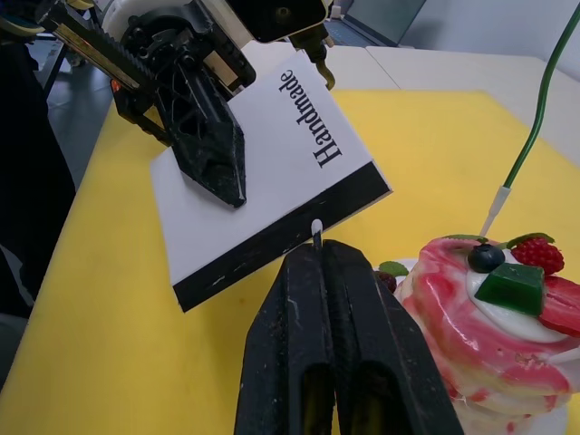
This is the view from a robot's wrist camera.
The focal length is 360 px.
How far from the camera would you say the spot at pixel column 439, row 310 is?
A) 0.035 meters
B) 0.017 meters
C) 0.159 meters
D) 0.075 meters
C) 0.159 meters
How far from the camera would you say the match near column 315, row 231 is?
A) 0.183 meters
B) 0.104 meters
B) 0.104 meters
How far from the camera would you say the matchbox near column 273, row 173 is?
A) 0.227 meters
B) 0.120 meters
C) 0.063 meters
B) 0.120 meters
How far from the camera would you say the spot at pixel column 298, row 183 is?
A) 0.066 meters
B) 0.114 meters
B) 0.114 meters
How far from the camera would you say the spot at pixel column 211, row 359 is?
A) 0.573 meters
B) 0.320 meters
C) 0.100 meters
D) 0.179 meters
D) 0.179 meters
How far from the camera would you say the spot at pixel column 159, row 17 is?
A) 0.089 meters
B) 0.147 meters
B) 0.147 meters
